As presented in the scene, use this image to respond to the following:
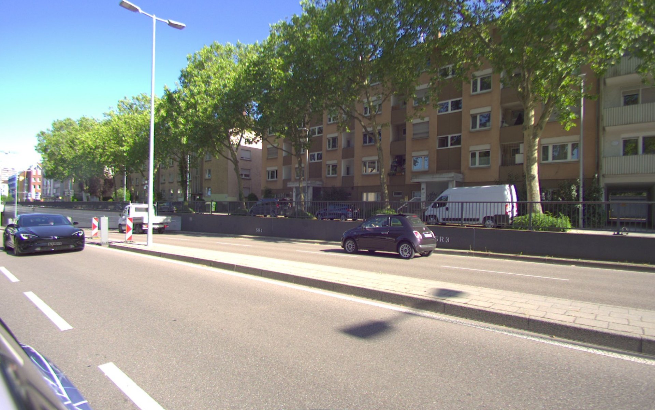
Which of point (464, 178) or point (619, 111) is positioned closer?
point (619, 111)

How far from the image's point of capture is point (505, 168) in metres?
24.5

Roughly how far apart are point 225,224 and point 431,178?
1574 cm

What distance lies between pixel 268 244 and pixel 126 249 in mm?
7178

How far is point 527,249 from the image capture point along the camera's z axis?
1182 cm

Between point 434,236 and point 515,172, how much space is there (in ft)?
56.0

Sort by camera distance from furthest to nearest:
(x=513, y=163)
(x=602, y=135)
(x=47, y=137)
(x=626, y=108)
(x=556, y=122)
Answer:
1. (x=47, y=137)
2. (x=513, y=163)
3. (x=556, y=122)
4. (x=602, y=135)
5. (x=626, y=108)

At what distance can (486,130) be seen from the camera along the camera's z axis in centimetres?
2537

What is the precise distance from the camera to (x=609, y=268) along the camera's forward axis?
9.92 metres

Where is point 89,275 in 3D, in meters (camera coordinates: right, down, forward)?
(-5.37, 1.61, 7.84)

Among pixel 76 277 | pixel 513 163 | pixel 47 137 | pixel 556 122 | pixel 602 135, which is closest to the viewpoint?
pixel 76 277

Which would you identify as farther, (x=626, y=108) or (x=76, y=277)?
(x=626, y=108)

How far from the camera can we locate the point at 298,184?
36.0m

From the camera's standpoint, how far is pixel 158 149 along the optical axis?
3990 cm

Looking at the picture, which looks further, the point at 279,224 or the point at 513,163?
the point at 513,163

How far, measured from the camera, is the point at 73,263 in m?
9.74

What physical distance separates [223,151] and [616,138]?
36.1m

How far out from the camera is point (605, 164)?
19647 mm

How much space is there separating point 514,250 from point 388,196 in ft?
43.9

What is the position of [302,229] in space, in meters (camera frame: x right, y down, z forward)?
(-1.14, 1.41, 19.20)

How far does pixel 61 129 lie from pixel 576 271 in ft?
291

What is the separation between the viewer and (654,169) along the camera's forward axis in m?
18.3

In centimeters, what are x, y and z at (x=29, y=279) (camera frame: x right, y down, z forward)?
(-655, 164, 762)
